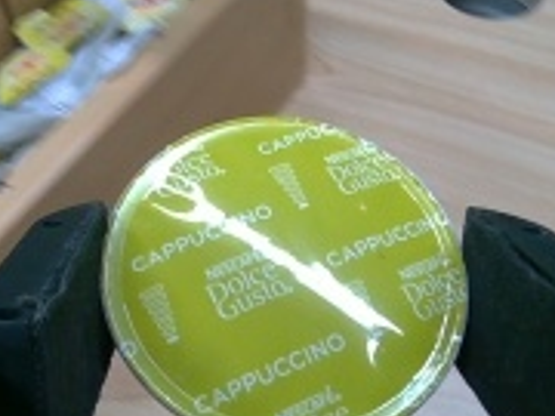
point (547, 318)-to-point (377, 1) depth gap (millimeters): 260
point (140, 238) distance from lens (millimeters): 85
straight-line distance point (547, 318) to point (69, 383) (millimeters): 54
